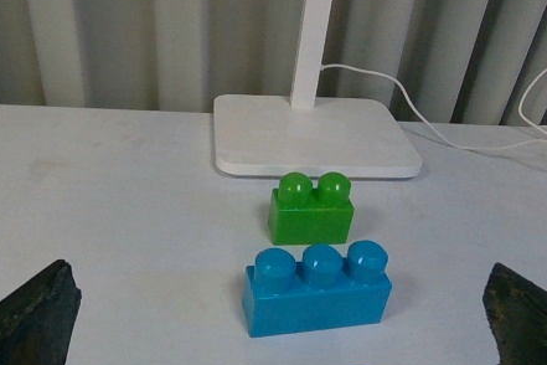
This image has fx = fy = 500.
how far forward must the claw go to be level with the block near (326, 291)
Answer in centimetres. ~16.5 cm
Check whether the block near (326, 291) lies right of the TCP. yep
